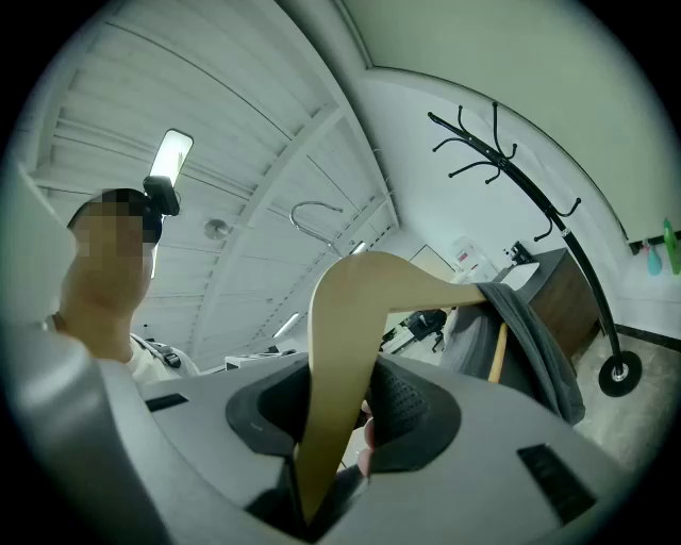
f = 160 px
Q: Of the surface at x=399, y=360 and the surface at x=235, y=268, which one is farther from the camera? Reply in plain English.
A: The surface at x=235, y=268 is the more distant one.
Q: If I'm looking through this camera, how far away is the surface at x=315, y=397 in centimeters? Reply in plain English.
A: The surface at x=315, y=397 sits about 8cm away.
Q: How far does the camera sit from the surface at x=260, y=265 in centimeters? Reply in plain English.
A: I'd estimate 235cm.
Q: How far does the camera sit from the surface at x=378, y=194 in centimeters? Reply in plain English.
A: 286cm, roughly.
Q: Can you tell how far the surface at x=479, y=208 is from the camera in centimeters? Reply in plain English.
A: It's about 114cm away.
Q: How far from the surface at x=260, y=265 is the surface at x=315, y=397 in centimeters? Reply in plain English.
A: Close to 260cm.
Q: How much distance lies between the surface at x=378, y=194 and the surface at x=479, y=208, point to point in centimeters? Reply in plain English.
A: Best guess: 202cm.
